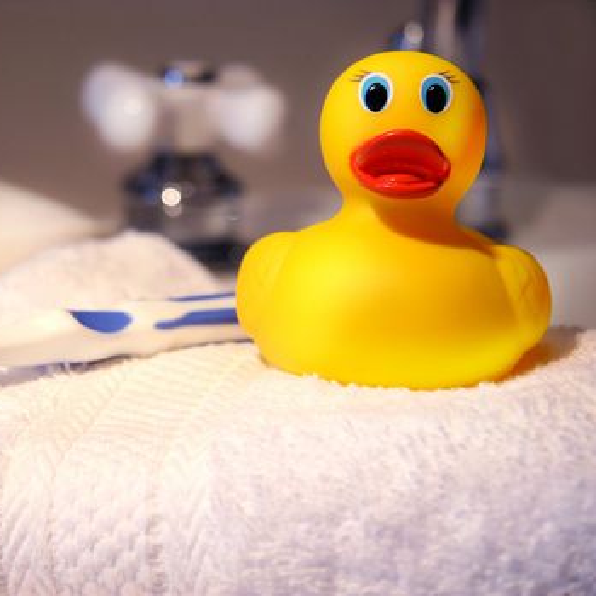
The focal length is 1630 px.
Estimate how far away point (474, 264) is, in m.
0.362
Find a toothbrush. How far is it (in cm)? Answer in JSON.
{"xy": [19, 343], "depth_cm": 37.7}
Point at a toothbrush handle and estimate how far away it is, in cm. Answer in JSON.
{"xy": [92, 334], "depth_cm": 39.0}
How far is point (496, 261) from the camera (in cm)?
36.8
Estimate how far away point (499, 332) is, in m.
0.359
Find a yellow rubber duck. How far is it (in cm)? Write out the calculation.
Pixel: (394, 246)
Opposite edges: (383, 385), (411, 51)
Span in the image = √((411 - 383)² + (385 - 51)²) = 335 px
True span ≈ 7.4 cm
Depth = focal length × true span / span in the image = 1630 × 7.4 / 335 = 36.0 cm
